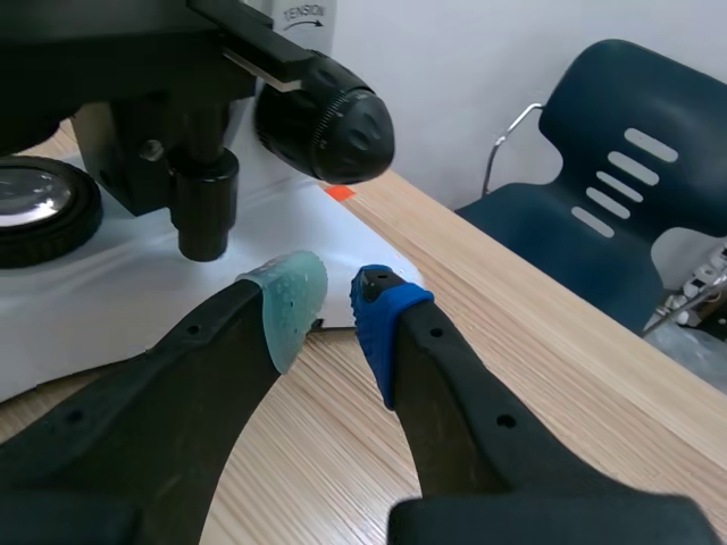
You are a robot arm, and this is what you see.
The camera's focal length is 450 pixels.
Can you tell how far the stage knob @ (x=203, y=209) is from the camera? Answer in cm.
17.3 cm.
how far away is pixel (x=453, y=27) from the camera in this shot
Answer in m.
1.001 m.
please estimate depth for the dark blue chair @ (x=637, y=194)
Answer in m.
0.953 m.
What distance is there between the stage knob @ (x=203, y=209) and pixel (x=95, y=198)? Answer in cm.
6.9 cm.
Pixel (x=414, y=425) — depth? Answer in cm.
9.0 cm.
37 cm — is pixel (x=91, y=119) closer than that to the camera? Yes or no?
Yes.
